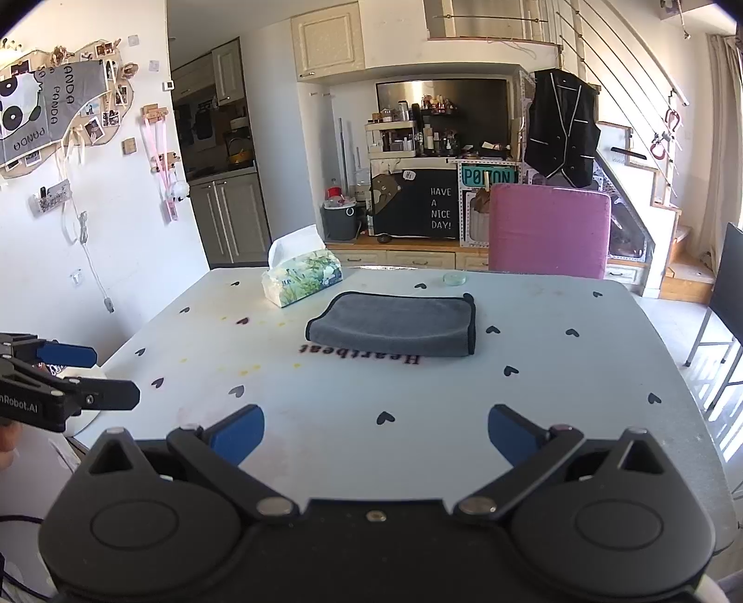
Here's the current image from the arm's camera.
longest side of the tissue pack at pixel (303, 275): 0.19 metres
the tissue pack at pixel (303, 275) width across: 0.09 metres
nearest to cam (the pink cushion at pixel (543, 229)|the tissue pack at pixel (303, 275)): the tissue pack
